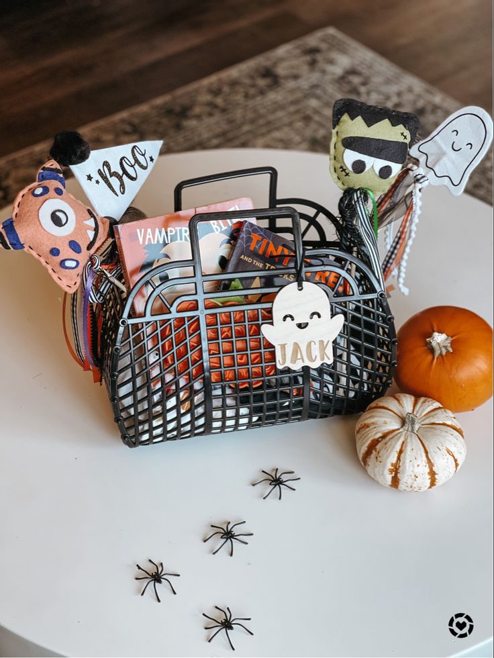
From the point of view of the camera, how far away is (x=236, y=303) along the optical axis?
832mm

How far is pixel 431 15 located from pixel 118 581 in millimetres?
2883

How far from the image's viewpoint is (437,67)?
9.08 feet

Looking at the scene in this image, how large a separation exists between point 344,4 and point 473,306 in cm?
226

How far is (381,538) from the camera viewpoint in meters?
0.85

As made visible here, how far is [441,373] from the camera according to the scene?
36.8 inches

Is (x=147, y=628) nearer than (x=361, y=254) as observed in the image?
Yes

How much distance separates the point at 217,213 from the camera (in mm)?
784

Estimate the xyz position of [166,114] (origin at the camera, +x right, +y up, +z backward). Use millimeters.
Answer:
(-271, 720, -2434)

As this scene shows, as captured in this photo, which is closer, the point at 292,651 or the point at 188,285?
the point at 292,651

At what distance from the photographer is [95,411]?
973 mm

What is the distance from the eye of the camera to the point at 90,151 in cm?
84

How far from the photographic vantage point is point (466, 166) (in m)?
0.90

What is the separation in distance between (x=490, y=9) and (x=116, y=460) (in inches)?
111

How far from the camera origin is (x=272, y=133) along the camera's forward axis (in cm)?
242

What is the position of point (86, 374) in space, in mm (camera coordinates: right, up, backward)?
(-226, -64, -1023)

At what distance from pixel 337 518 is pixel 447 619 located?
16 cm

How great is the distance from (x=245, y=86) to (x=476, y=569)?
6.84 ft

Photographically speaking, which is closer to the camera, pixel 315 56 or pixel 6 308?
pixel 6 308

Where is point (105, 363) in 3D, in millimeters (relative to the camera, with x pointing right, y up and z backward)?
(-172, -42, -884)

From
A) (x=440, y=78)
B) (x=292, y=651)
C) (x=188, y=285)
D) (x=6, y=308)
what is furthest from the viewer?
(x=440, y=78)

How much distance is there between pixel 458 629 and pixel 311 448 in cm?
27

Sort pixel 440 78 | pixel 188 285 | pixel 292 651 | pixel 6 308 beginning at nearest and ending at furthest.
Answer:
pixel 292 651, pixel 188 285, pixel 6 308, pixel 440 78
